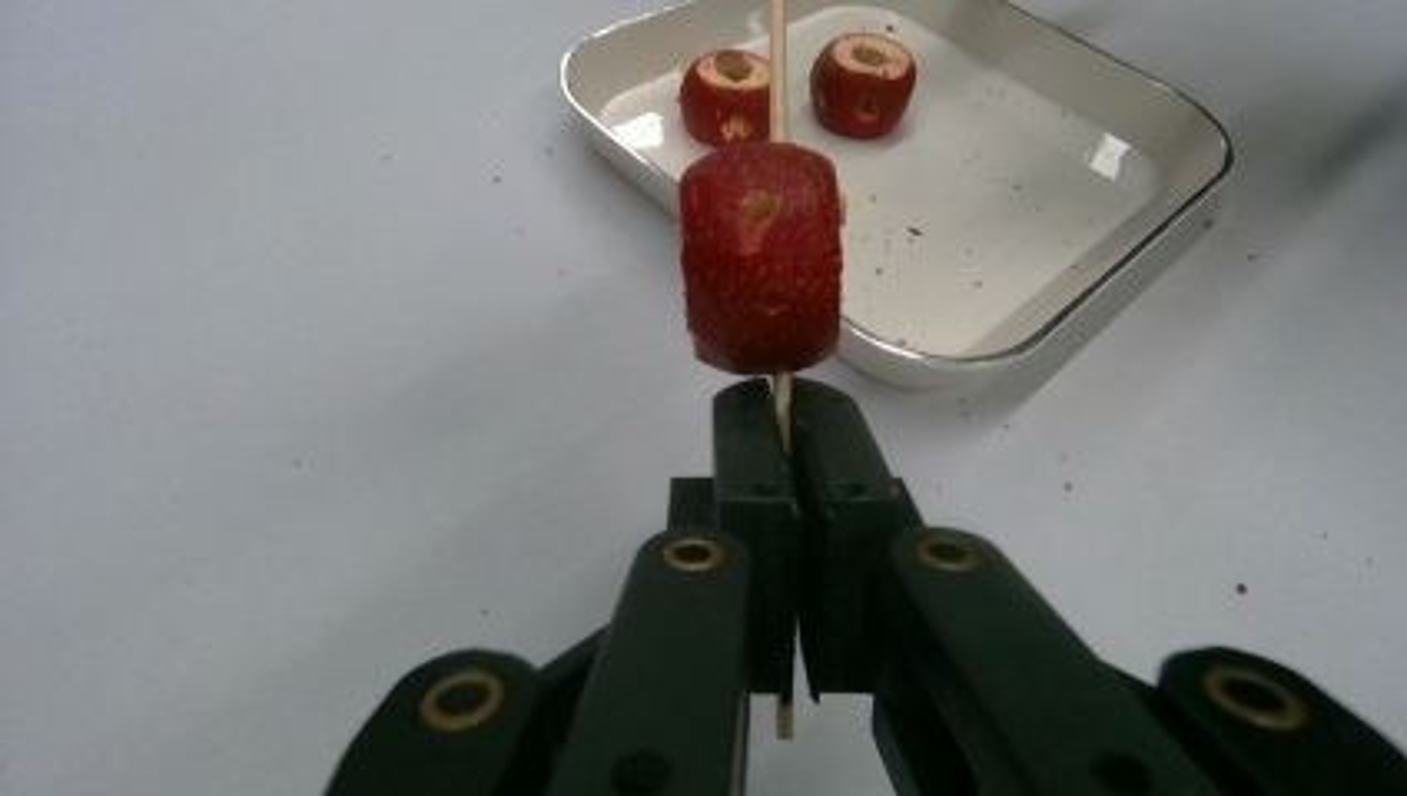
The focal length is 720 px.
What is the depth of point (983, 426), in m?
0.16
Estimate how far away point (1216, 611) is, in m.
0.14
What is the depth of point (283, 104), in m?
0.21
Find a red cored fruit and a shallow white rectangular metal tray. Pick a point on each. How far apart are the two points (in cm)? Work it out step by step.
Red cored fruit: pixel (758, 190), depth ≈ 7.4 cm
Shallow white rectangular metal tray: pixel (1036, 184), depth ≈ 20.8 cm
Offset in the image plane ≈ 10.1 cm
Depth offset = 20.8 - 7.4 = 13.4 cm
Distance = sqrt(offset in the image plane^2 + depth offset^2) = sqrt(10.1^2 + 13.4^2) = 16.8 cm
